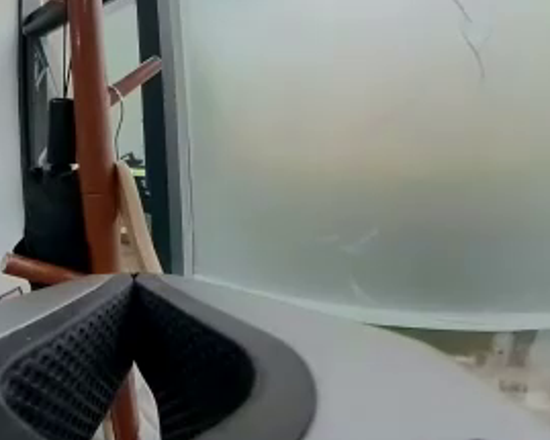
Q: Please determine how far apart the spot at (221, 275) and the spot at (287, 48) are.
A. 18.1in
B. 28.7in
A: B.
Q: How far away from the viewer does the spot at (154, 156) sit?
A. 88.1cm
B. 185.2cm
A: A.
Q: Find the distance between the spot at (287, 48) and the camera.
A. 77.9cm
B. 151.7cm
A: A.
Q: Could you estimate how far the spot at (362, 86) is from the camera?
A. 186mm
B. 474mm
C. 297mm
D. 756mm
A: D.
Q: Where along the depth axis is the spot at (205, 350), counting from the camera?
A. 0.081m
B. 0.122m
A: A.
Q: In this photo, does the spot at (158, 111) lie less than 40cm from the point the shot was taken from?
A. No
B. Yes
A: A.
